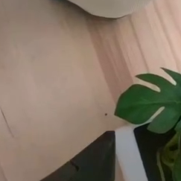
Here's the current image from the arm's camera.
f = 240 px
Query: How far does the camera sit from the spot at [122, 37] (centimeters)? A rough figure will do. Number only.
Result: 25
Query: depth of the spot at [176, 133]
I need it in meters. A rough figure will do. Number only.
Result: 0.13
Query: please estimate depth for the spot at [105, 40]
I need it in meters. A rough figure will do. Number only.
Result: 0.25
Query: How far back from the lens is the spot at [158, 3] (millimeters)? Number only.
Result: 276
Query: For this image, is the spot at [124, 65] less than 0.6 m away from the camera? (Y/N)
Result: Y
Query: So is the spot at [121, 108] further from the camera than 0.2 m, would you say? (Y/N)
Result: N
